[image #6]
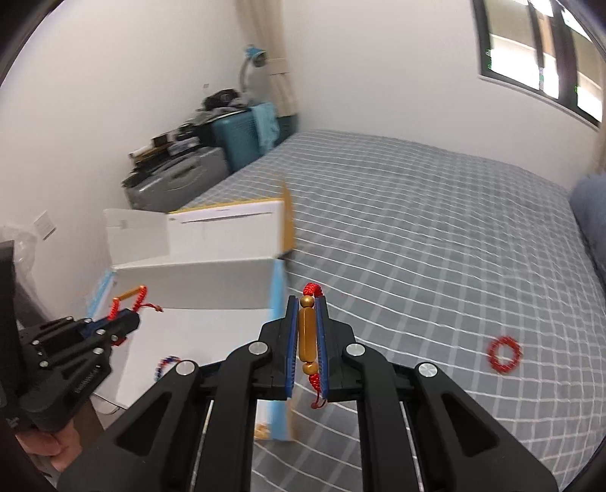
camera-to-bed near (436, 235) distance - 52 centimeters
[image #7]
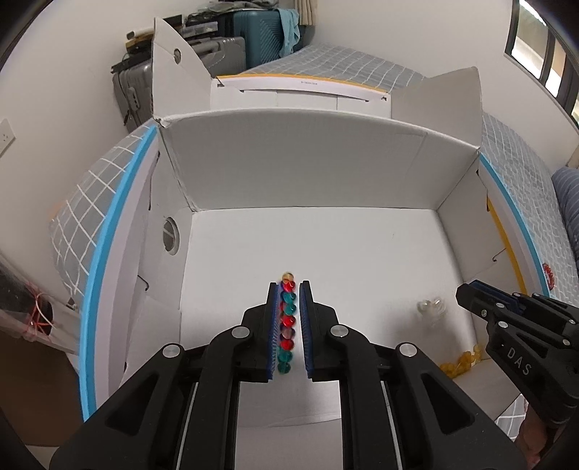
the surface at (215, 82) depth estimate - 30 centimeters
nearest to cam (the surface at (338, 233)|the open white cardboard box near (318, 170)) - the open white cardboard box near (318, 170)
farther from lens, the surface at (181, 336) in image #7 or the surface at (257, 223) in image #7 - the surface at (257, 223) in image #7
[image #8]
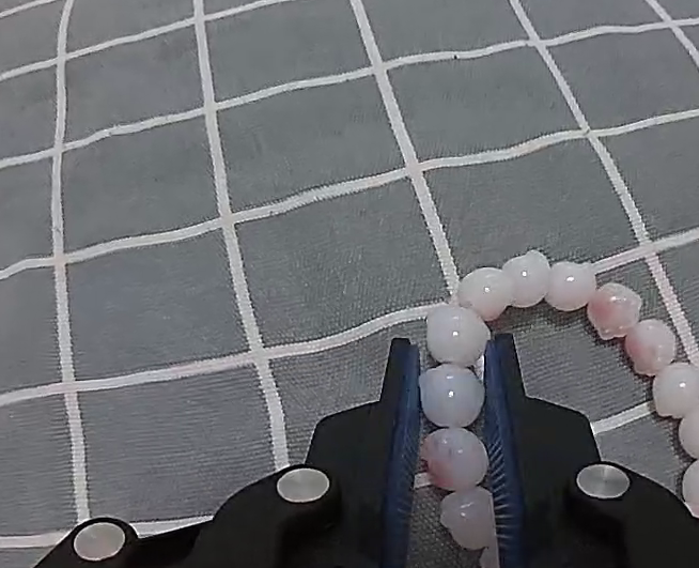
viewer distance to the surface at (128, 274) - 16 centimeters
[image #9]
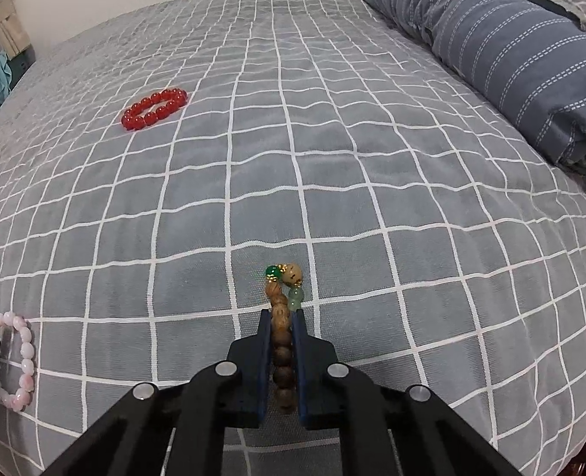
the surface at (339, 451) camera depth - 9 centimeters
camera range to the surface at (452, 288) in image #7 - 21 centimeters
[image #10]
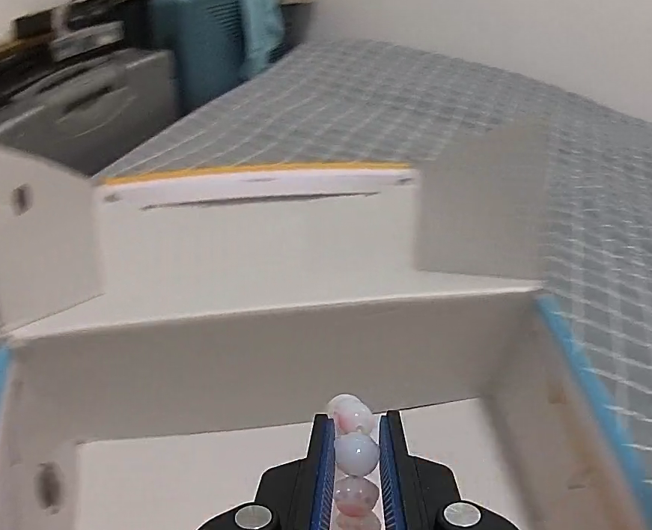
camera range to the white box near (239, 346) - 25 centimeters
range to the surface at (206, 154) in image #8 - 17 centimeters
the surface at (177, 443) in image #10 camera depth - 30 centimeters
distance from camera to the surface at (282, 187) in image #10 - 46 centimeters
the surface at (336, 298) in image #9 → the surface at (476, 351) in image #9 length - 9 centimeters
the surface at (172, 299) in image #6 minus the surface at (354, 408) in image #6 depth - 12 centimeters
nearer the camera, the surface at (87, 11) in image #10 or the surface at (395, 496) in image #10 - the surface at (395, 496) in image #10
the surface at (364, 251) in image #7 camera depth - 22 centimeters
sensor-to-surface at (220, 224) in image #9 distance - 16 centimeters
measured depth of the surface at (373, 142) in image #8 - 17 centimeters
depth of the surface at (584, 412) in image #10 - 22 centimeters
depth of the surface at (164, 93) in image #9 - 25 centimeters
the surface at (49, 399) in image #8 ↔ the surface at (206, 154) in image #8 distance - 8 centimeters
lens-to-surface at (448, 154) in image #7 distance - 18 centimeters
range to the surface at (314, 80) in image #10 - 97 centimeters
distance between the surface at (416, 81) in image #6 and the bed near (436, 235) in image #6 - 76 centimeters
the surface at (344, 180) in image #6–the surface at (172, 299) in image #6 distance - 66 centimeters
